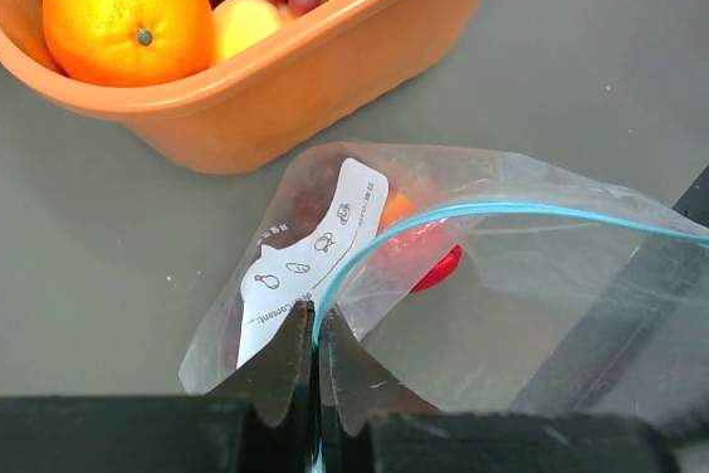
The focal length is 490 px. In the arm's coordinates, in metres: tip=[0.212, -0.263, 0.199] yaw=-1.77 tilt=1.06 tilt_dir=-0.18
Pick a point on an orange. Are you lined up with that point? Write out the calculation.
Orange: at (126, 9)
Spot straight below the gripper: (331, 331)
Error right in the image ≈ -0.080 m
Error up in the image ≈ 0.128 m
Image right, in the arm's axes = (cos(yaw), sin(yaw)) = (cos(-1.77), sin(-1.77)) = (-0.198, -0.980)
Image up, in the arm's axes = (-sin(yaw), cos(yaw)) = (0.980, -0.198)
Move = error right × image right + error up × image up = -0.080 × (-0.198, -0.980) + 0.128 × (0.980, -0.198) = (0.141, 0.053) m
Target = tip + move = (0.212, -0.263) + (0.141, 0.053) = (0.353, -0.210) m
Length of the move = √(0.141² + 0.053²) = 0.151 m
Lined up (within 0.02 m)? 0.151 ≥ 0.02, so no
